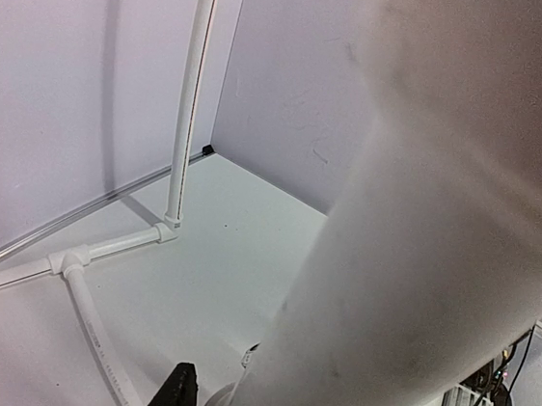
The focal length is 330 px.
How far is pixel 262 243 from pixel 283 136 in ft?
0.949

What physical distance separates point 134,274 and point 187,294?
9.3 cm

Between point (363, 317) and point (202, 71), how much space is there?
37.4cm

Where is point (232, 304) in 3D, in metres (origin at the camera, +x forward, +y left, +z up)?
(0.496, 0.059, -0.159)

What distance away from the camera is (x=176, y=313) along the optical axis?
1.488 feet

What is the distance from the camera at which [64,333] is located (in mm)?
366

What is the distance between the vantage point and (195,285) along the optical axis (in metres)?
0.503

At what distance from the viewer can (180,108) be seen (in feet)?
1.318

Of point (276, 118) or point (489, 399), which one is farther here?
point (276, 118)

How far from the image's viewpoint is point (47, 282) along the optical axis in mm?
419

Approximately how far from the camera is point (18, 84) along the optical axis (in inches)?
13.91

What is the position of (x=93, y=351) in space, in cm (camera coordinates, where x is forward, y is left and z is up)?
(36.3, 23.6, -19.8)

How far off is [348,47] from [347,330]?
667mm

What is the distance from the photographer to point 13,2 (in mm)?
281

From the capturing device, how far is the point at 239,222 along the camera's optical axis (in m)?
0.661

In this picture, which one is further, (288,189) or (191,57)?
(288,189)

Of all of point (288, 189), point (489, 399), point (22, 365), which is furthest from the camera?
point (288, 189)
